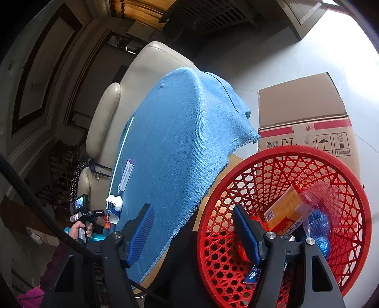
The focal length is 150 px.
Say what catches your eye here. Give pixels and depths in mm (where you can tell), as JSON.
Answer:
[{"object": "orange box", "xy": [284, 208], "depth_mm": 182}, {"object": "red mesh basket", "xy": [355, 189]}, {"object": "paper strip", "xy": [126, 175], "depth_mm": 438}, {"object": "cardboard box", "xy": [305, 123], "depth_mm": 227}, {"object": "white wad", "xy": [114, 202], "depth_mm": 415}, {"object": "cloth", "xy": [185, 142], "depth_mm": 223}]

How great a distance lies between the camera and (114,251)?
0.062 m

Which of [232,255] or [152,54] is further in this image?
[152,54]

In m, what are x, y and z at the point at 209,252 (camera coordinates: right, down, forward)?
(0.027, 0.136, 0.201)

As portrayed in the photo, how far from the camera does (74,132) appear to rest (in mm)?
3514

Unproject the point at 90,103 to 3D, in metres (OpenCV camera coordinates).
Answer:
(-3.147, -1.981, 3.400)

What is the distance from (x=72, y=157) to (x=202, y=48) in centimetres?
407.5

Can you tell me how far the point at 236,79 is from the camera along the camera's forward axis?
1.093 metres

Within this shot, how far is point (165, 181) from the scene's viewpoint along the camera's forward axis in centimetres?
23.7

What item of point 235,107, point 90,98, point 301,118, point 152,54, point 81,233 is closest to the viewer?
point 301,118

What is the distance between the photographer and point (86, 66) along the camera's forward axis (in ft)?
8.741

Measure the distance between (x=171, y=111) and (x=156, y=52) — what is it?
25.33 inches

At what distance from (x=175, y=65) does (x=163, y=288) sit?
0.981m

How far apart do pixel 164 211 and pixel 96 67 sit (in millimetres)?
4956

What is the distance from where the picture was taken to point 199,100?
0.228 meters

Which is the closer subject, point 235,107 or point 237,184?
point 237,184

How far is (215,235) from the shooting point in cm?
21.4

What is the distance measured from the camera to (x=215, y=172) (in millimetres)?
195
